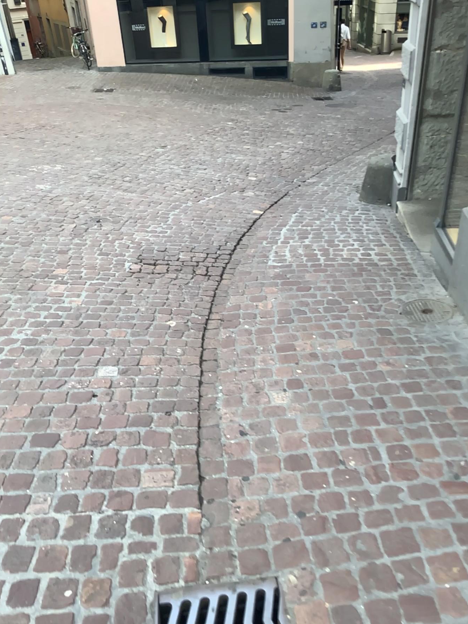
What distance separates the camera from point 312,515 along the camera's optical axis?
74.1 inches

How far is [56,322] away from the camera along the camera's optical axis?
10.4ft

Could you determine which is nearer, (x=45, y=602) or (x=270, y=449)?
(x=45, y=602)

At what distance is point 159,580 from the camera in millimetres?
1705

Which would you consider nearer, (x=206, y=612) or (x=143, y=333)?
(x=206, y=612)

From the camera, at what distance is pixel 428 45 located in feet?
13.7

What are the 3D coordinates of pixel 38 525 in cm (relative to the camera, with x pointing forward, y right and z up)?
(187, -65, -71)

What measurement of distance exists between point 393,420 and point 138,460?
1035 millimetres

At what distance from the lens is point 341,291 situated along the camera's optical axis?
11.3 feet

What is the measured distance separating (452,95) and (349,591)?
10.2 ft

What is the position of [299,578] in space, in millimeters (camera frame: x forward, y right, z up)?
(1684, 197, -803)

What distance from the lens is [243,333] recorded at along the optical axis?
304cm

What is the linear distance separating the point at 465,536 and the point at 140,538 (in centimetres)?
103

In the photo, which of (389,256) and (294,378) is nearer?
(294,378)

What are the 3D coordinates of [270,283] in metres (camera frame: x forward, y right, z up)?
(3.63, 0.24, 0.19)

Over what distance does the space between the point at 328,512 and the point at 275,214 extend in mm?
3462

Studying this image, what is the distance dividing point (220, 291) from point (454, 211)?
4.84 ft

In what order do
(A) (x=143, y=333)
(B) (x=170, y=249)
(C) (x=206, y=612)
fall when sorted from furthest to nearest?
(B) (x=170, y=249)
(A) (x=143, y=333)
(C) (x=206, y=612)

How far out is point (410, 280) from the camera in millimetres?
3540

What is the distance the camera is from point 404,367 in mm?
2614

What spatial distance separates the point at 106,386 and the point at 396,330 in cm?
151

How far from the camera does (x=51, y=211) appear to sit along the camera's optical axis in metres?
5.00

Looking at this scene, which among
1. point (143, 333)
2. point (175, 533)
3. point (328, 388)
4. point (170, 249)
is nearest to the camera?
point (175, 533)
